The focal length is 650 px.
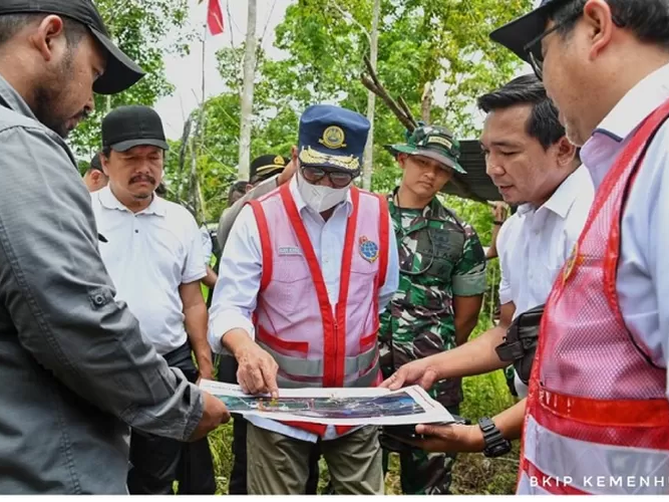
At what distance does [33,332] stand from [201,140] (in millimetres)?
8125

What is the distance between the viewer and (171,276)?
334cm

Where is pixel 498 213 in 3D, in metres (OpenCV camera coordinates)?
(1.29, -0.29, 5.13)

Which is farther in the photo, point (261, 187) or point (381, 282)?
point (261, 187)

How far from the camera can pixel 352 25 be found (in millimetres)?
14929

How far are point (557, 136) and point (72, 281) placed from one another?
159 cm

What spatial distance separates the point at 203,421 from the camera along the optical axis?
1.61 meters

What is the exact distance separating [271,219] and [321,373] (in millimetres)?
639

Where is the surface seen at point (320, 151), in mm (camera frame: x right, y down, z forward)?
(-58, -412, 2689)

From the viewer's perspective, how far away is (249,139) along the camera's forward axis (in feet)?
33.7

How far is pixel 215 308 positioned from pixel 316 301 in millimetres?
398

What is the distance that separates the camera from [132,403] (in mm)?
1401

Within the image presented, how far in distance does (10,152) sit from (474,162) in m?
4.78

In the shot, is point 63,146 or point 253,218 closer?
point 63,146

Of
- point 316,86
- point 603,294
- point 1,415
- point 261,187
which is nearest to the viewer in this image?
point 603,294

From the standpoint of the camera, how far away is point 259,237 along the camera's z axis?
100 inches

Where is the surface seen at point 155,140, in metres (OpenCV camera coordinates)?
(-0.91, -0.56, 3.28)

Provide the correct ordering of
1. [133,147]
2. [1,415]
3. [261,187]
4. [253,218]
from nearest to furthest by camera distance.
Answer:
[1,415] → [253,218] → [133,147] → [261,187]

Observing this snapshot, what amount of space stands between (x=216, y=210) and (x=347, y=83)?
453 cm

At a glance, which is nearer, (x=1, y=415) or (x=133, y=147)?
(x=1, y=415)

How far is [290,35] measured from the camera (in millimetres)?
16555

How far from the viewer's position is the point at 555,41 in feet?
4.22

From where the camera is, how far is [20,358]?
4.27 ft
